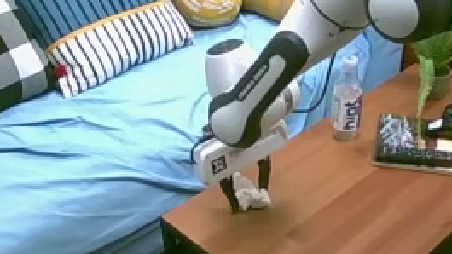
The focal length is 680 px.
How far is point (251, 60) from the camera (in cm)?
115.6
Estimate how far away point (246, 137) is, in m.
1.08
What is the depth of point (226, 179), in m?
1.29
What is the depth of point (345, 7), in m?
0.93
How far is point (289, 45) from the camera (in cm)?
97.6
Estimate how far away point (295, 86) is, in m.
1.16
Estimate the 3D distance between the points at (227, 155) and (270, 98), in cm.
26.8
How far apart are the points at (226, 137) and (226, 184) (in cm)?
22.0
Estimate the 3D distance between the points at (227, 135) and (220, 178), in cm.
19.9
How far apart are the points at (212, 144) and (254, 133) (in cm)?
18.5
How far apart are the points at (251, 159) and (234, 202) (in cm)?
9.5
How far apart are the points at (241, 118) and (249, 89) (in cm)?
5.5
